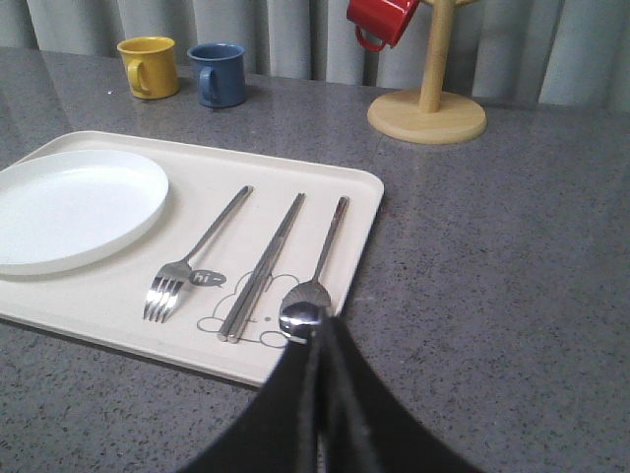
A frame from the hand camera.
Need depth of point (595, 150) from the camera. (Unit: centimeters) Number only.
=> 55.2
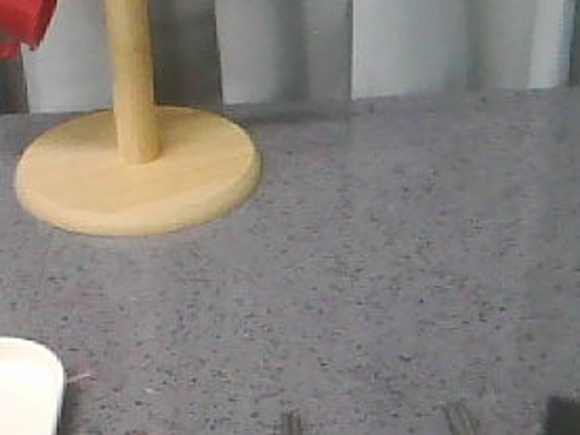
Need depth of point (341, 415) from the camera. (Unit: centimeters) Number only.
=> 44.0
